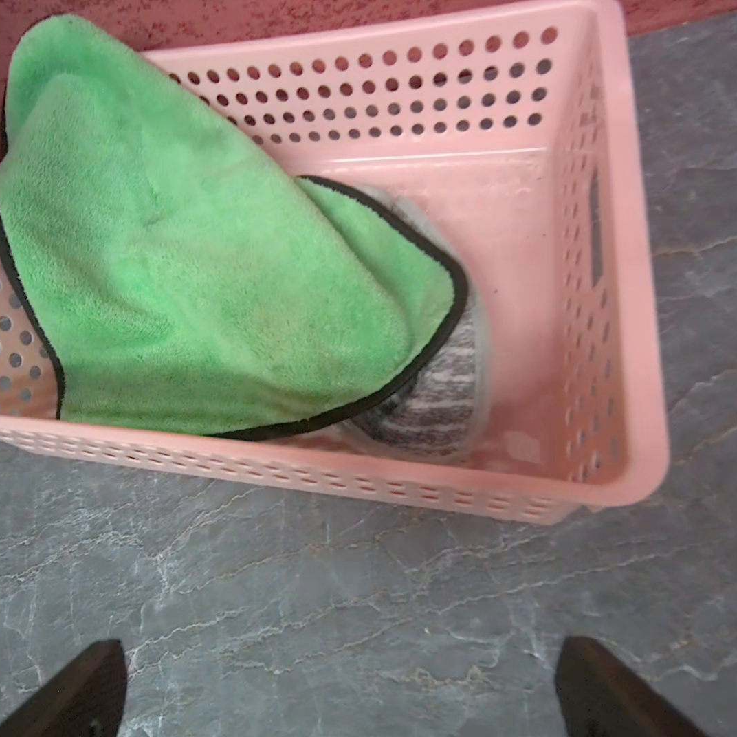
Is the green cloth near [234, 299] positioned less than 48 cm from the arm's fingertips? yes
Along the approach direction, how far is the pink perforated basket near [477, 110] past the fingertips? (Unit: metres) 0.282 m
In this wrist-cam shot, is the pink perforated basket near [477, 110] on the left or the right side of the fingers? right
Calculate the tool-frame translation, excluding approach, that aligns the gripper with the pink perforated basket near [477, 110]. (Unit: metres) 0.089 m to the right, then 0.114 m up
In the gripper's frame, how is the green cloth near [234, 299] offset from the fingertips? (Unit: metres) 0.058 m to the left, then 0.022 m up, then 0.196 m forward
